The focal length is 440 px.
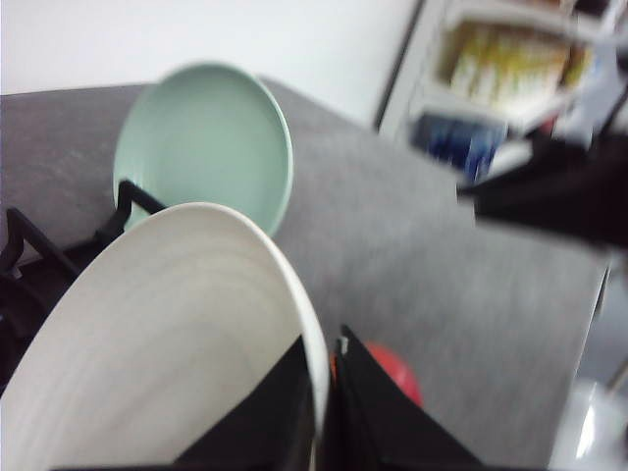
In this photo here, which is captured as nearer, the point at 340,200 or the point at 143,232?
the point at 143,232

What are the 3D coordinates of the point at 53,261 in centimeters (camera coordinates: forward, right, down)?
(31.2, -19.0, 1.9)

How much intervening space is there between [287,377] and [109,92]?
0.77 meters

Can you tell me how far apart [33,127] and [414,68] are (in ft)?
4.09

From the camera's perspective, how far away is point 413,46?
4.945 feet

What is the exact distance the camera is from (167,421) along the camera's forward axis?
17.2cm

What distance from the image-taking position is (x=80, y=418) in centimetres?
18.1

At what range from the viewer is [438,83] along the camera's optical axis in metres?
1.54

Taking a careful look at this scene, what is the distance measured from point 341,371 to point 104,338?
0.436ft

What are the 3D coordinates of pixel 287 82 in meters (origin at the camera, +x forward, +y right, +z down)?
(1.124, -0.100, -0.383)

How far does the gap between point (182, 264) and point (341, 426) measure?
4.19 inches

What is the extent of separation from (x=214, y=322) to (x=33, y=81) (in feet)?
2.20

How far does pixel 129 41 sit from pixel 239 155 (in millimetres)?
474

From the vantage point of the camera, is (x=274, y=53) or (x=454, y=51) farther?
(x=454, y=51)

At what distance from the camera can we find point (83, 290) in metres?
0.19

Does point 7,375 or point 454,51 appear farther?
point 454,51

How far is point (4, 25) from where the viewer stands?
586mm

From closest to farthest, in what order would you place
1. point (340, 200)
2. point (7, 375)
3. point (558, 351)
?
point (7, 375), point (558, 351), point (340, 200)

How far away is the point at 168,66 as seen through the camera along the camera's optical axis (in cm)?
82.8

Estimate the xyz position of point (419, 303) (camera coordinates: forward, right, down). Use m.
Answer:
(0.500, 0.104, 0.077)

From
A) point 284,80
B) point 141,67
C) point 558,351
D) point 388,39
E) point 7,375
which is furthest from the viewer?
point 388,39

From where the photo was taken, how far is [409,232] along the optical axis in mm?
627

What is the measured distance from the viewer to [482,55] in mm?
1459
